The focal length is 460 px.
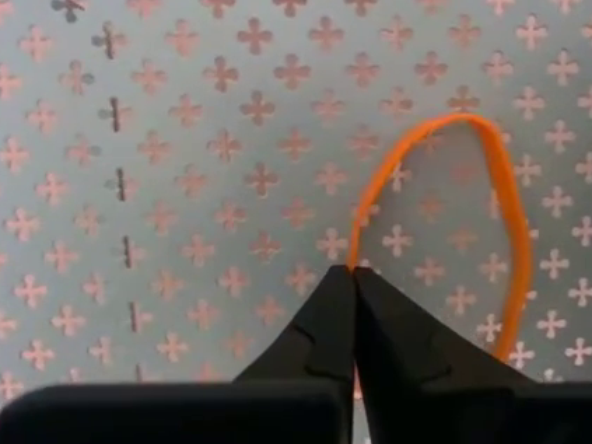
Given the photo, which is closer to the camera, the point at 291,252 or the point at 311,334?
the point at 311,334

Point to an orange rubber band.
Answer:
(504, 227)

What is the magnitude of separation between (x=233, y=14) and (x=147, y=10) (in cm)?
2.1

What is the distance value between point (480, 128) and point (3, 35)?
122 millimetres

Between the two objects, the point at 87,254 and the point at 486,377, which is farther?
the point at 87,254

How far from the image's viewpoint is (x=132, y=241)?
0.120m

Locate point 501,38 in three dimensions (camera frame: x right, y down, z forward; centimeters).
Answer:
(5.1, -4.5, 10.9)

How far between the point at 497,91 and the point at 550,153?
0.021 m

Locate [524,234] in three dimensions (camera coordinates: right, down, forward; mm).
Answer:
(60, 3, 116)

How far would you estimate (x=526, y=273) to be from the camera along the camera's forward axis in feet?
0.385

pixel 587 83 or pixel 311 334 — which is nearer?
pixel 311 334

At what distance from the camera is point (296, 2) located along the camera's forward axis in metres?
0.110

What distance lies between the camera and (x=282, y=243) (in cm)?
11.9

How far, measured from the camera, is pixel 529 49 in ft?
0.357

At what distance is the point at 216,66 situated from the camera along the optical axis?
4.46 inches

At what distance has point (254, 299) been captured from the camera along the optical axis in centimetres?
12.1

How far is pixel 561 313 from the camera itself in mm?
118
